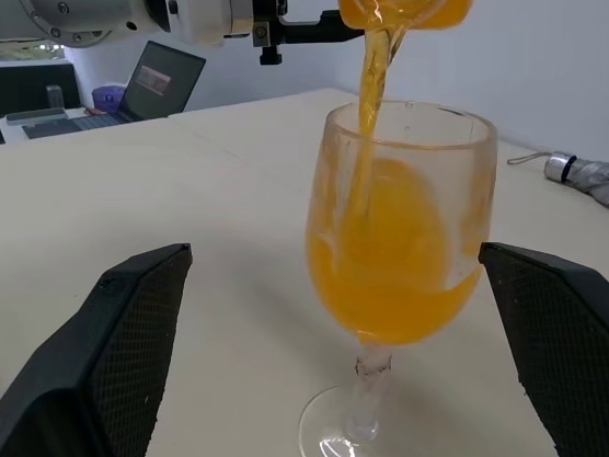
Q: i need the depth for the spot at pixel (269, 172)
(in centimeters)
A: 53.7 cm.
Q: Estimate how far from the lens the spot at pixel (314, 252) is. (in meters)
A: 0.170 m.
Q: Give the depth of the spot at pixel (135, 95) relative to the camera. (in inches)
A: 39.9 in.
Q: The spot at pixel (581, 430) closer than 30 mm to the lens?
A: Nope.
